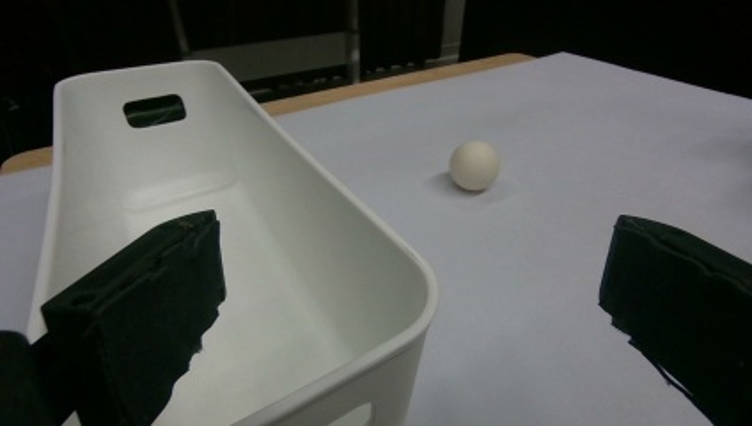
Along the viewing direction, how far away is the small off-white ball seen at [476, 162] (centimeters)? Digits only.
29.8
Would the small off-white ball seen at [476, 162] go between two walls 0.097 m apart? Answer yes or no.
Yes
